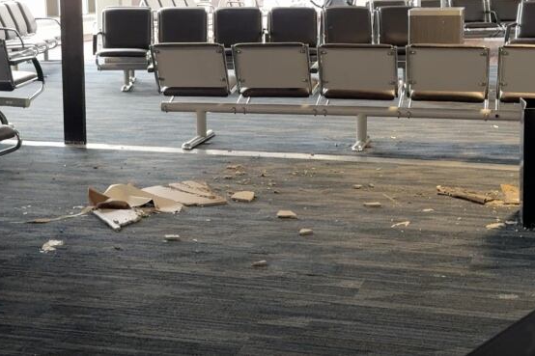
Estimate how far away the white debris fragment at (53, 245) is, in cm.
421.9
